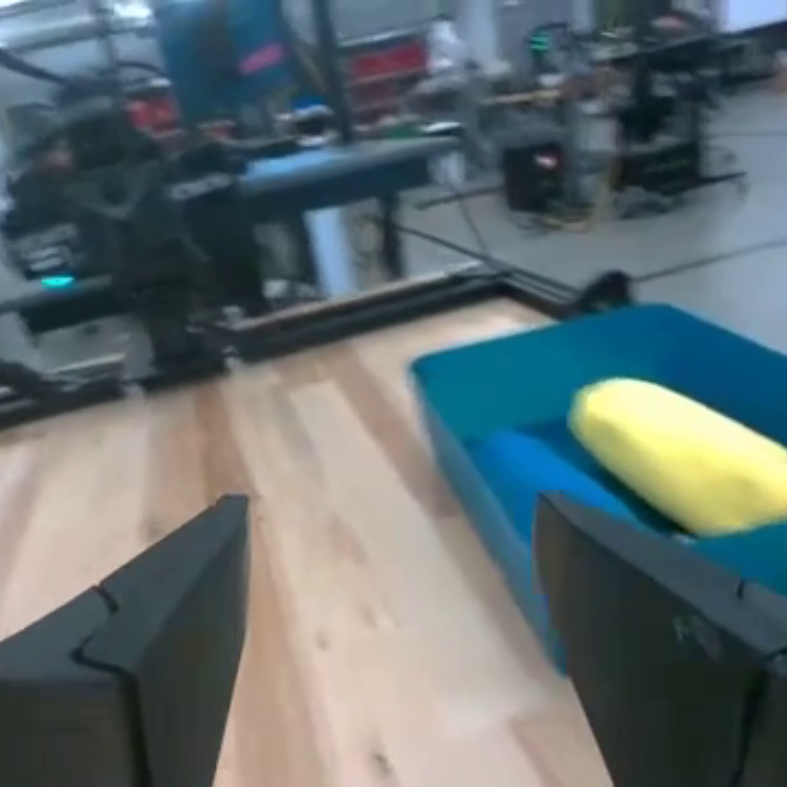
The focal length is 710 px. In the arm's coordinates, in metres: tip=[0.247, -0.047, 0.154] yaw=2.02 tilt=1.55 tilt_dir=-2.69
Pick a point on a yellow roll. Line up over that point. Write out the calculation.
Yellow roll: at (718, 477)
Spot straight below the gripper: below the image
Gap right in the image ≈ 0.161 m
Gap up in the image ≈ 0.203 m
Image right, in the arm's axes = (cos(yaw), sin(yaw)) = (cos(2.02), sin(2.02)) = (-0.434, 0.901)
Image up, in the arm's axes = (-sin(yaw), cos(yaw)) = (-0.901, -0.434)
Move = gap right · image right + gap up · image up = 0.161 · (-0.434, 0.901) + 0.203 · (-0.901, -0.434) = (-0.253, 0.057) m
Goal = tip + move = (0.247, -0.047) + (-0.253, 0.057) = (-0.006, 0.010) m
Length of the move = √((-0.253)² + 0.057²) = 0.259 m
Already lined up (within 0.02 m)? 0.259 ≥ 0.02, so no
